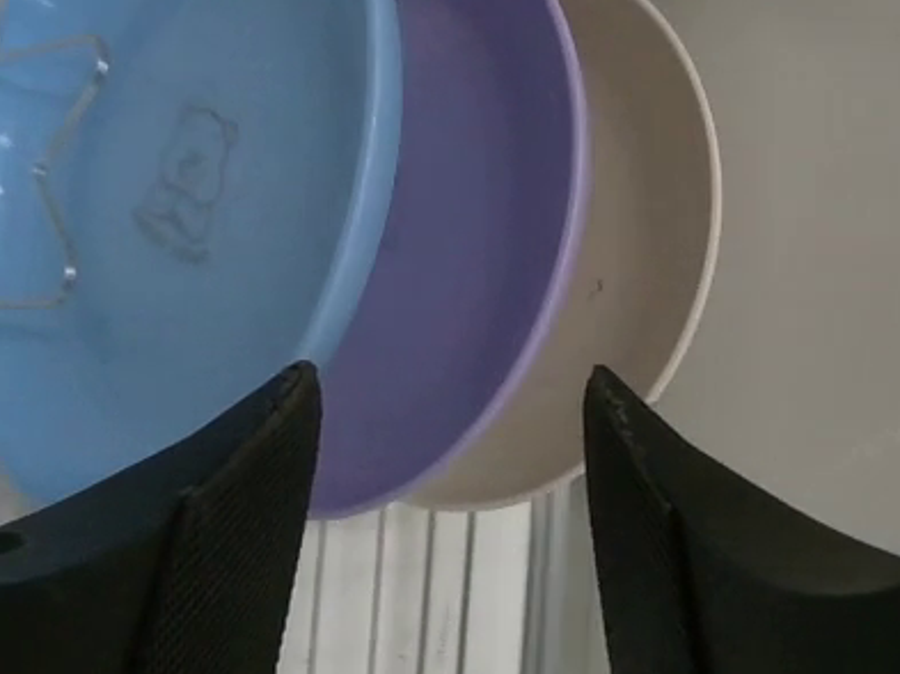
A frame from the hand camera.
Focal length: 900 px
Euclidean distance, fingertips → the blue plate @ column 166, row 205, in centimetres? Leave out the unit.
14.4
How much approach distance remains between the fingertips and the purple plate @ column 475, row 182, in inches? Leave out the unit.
4.2
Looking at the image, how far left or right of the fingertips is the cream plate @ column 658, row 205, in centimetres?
6.0 to the right
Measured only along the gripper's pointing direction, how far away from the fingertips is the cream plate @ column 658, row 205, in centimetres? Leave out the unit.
11.7
